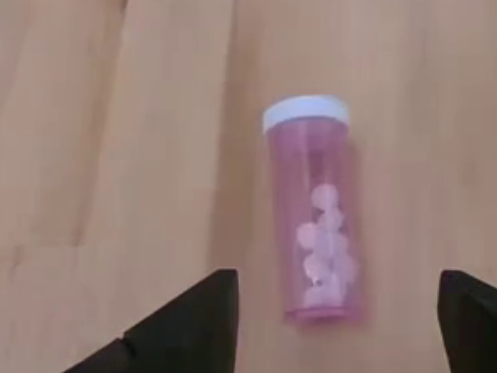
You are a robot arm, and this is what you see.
How far should the jaws open to grab the small pink white-capped vial? [m] Number only. 0.025
What's the real length of the small pink white-capped vial, longest dimension? [m] Number only. 0.063
